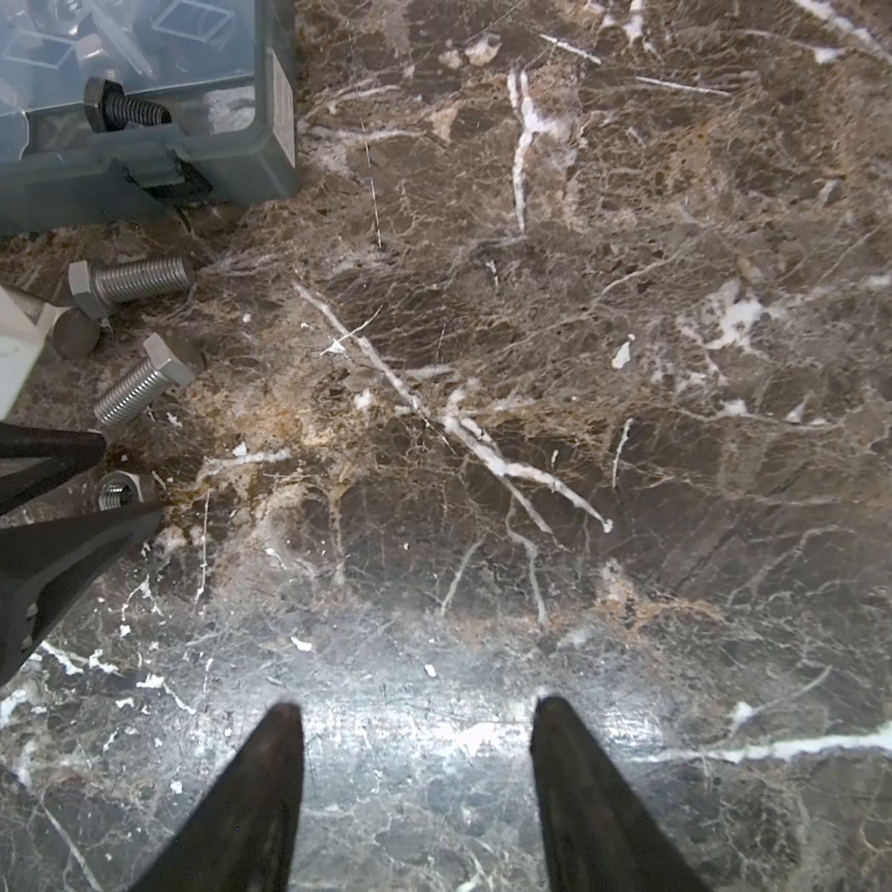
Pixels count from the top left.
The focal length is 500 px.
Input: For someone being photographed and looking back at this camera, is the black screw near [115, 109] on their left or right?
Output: right
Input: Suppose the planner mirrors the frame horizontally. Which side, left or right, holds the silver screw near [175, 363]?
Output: right
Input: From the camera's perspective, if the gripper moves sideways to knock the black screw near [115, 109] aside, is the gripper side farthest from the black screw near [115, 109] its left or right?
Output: right
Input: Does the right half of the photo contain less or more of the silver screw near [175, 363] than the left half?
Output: less
